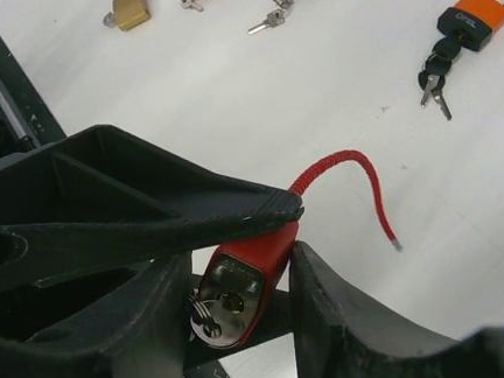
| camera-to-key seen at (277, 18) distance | 49.2 centimetres |
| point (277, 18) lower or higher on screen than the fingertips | higher |
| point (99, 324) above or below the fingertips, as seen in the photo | below |
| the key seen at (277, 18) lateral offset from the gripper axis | right 3.6 centimetres |
